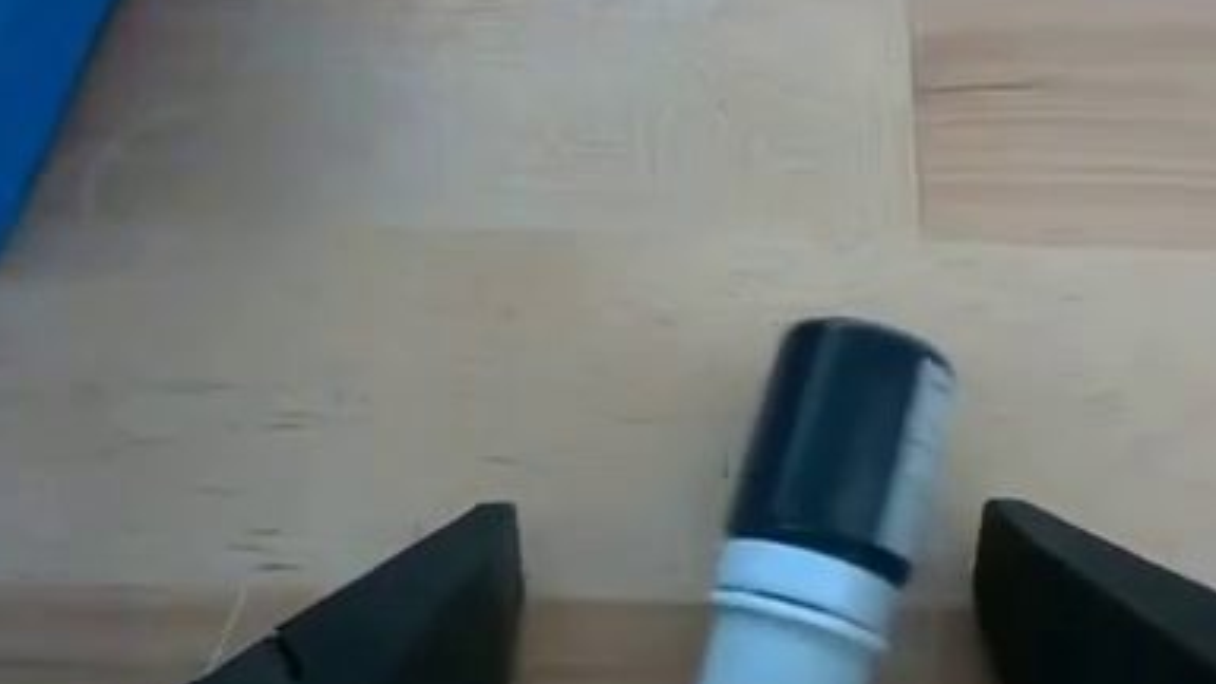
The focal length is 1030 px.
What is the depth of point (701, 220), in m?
0.120
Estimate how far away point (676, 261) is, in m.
0.118
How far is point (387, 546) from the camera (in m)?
0.106
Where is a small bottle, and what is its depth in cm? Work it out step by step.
Position in the image: (837, 486)
Endpoints: (724, 555), (894, 604)
Size in the image = sqrt((894 - 724)^2 + (604 - 555)^2) = 177 px
Physical size ≈ 1.6 cm
Distance = focal length * physical size / size in the image = 1030 * 1.6 / 177 = 9.3 cm
